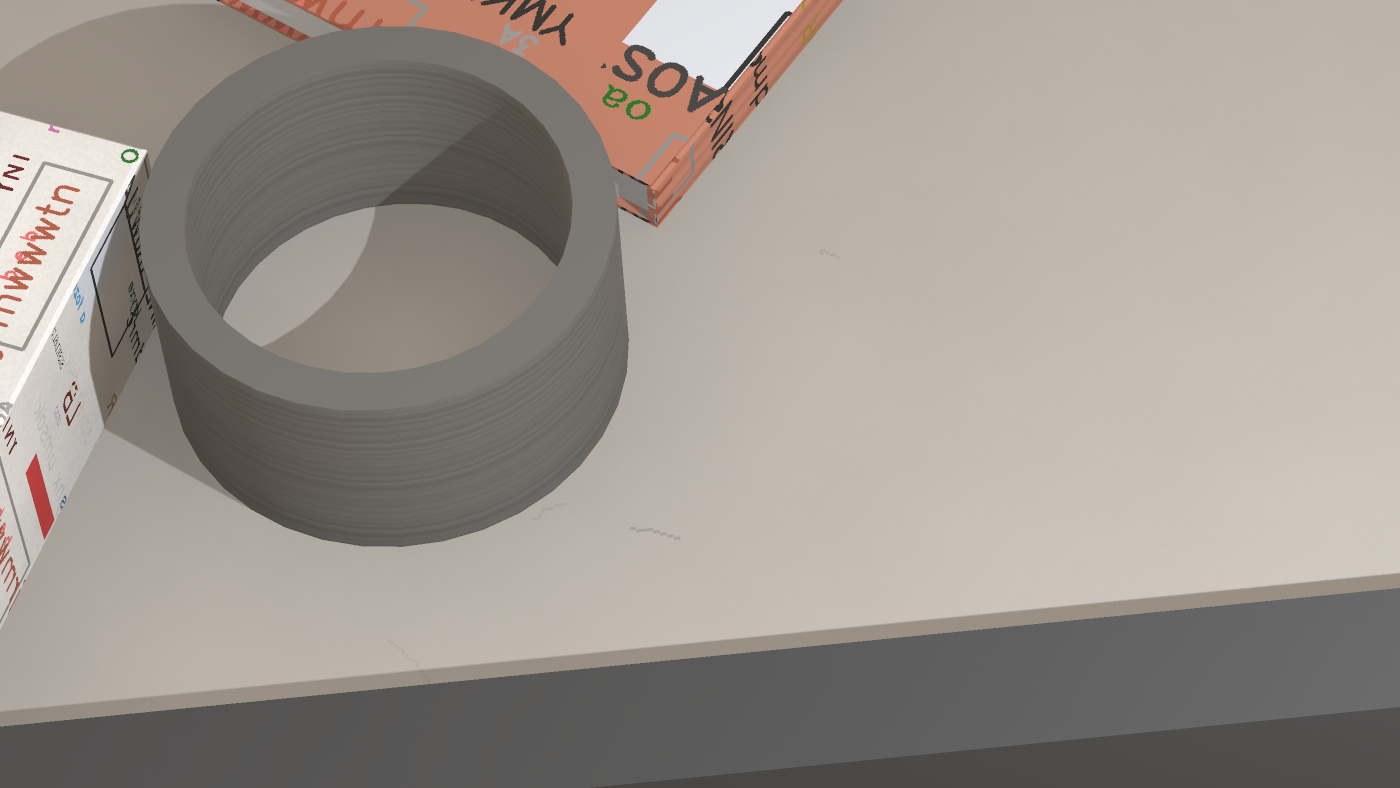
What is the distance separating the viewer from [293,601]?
3.036ft

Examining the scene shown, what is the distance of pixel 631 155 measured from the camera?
0.967 m

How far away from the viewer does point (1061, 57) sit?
0.995 metres

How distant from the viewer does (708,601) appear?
0.922m

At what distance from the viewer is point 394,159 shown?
3.172 ft

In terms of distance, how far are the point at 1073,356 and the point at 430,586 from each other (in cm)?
13.8

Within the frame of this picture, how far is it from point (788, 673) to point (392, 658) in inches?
9.47

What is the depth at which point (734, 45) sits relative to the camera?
98.2cm

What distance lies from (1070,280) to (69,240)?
0.203 meters

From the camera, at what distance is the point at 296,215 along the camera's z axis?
3.186 feet

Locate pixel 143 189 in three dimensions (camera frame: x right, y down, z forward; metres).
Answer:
(-0.110, -0.041, 0.935)

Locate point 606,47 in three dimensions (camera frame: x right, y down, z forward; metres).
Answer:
(-0.020, -0.072, 0.983)

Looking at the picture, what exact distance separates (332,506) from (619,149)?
0.102m

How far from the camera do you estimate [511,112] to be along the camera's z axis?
3.079 ft

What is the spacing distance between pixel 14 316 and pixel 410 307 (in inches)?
3.62

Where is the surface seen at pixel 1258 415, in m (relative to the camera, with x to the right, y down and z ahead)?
(0.112, 0.004, 0.942)

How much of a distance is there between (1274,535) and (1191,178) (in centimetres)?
8.9

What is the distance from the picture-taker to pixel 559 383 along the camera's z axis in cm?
91.3
